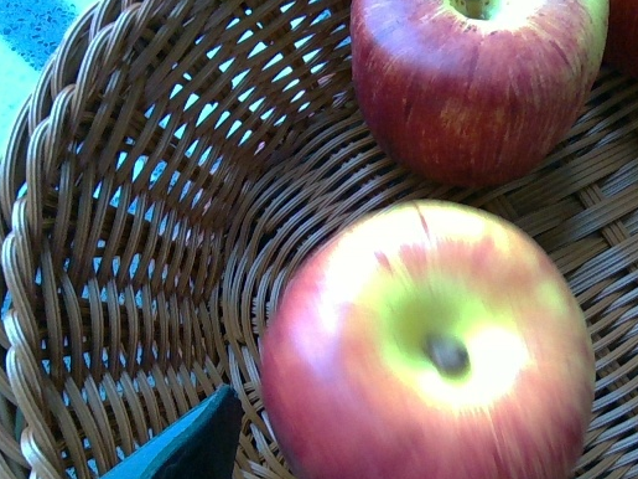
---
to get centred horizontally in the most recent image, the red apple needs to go left.
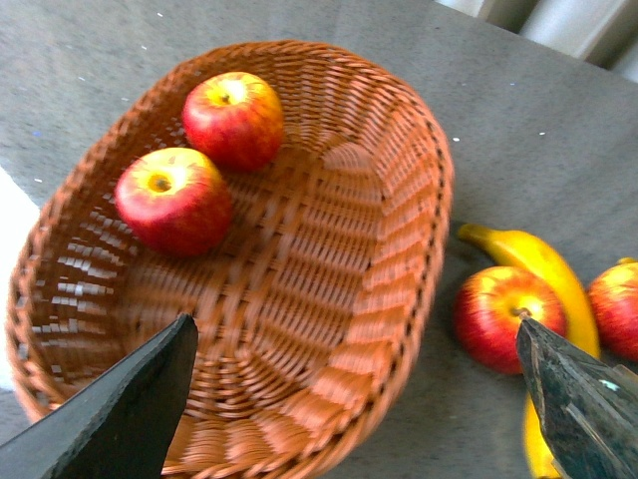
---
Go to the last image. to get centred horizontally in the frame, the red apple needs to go right.
